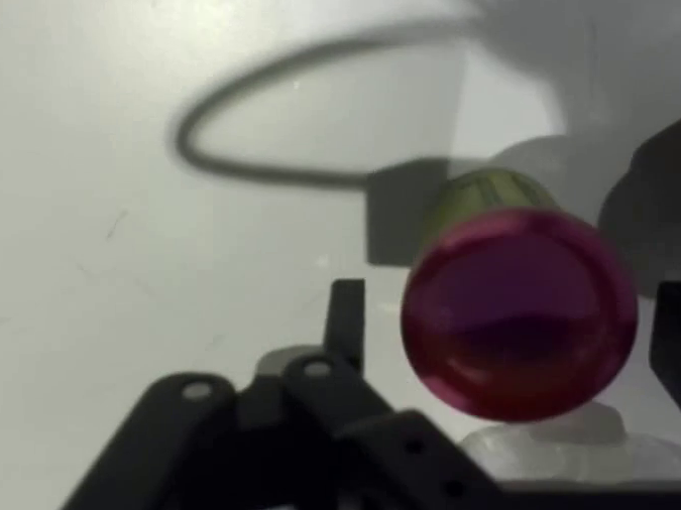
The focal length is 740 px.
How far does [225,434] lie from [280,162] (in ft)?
0.353

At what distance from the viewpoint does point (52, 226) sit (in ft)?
0.722

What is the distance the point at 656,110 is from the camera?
0.620 ft

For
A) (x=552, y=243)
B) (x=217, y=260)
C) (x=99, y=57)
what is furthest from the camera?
(x=217, y=260)

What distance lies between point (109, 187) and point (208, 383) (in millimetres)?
113

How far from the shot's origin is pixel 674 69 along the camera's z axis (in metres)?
0.184

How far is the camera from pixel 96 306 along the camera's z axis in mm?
230

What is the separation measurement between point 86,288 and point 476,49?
13.4cm

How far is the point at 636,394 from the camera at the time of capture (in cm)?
22.6

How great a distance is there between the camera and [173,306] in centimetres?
22.8

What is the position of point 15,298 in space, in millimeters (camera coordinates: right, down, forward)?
(-99, 13, 232)

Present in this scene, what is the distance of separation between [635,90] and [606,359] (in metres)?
0.074

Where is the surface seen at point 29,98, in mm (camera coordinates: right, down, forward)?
(-85, -43, 205)

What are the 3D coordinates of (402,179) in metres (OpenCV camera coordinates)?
(0.017, -0.021, 0.204)

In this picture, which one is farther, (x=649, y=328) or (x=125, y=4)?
(x=649, y=328)

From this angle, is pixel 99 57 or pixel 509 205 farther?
pixel 99 57

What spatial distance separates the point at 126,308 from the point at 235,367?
38mm

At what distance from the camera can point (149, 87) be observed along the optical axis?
0.200 metres

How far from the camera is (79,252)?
223 mm

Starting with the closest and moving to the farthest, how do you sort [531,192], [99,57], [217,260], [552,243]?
[552,243]
[531,192]
[99,57]
[217,260]

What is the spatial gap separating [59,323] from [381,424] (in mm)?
162

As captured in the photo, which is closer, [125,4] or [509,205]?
[509,205]

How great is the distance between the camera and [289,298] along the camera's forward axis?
0.223 metres
